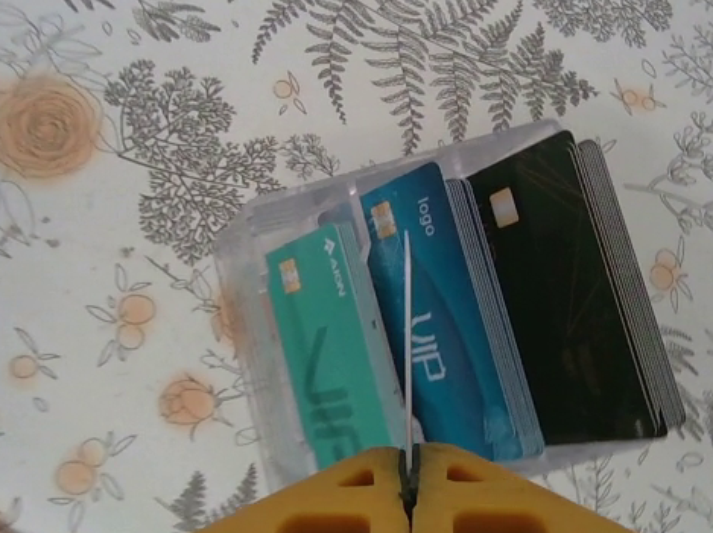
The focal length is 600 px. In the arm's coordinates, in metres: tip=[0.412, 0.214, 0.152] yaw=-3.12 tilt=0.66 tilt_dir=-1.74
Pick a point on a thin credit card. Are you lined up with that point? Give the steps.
Thin credit card: pixel (336, 383)
Spot straight below the gripper: (368, 428)
Error right in the picture ≈ -0.010 m
Error up in the picture ≈ 0.014 m
Picture right, in the arm's axes = (cos(yaw), sin(yaw)) = (cos(-3.12), sin(-3.12)) = (-1.000, -0.022)
Picture up, in the arm's axes = (-sin(yaw), cos(yaw)) = (0.022, -1.000)
Move = error right · picture right + error up · picture up = -0.010 · (-1.000, -0.022) + 0.014 · (0.022, -1.000) = (0.010, -0.014) m
Goal = tip + move = (0.412, 0.214) + (0.010, -0.014) = (0.422, 0.200) m
Distance to move = √(0.010² + (-0.014)²) = 0.017 m
Lined up (within 0.02 m)? 0.017 < 0.02, so yes
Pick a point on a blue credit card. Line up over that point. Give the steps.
Blue credit card: pixel (458, 394)
Spot straight below the gripper: (368, 428)
Error right in the picture ≈ 0.026 m
Error up in the picture ≈ 0.010 m
Picture right, in the arm's axes = (cos(yaw), sin(yaw)) = (cos(-3.12), sin(-3.12)) = (-1.000, -0.022)
Picture up, in the arm's axes = (-sin(yaw), cos(yaw)) = (0.022, -1.000)
Move = error right · picture right + error up · picture up = 0.026 · (-1.000, -0.022) + 0.010 · (0.022, -1.000) = (-0.026, -0.011) m
Goal = tip + move = (0.412, 0.214) + (-0.026, -0.011) = (0.386, 0.203) m
Distance to move = √((-0.026)² + (-0.011)²) = 0.028 m
Lined up before the move (within 0.02 m)? 0.028 ≥ 0.02, so no
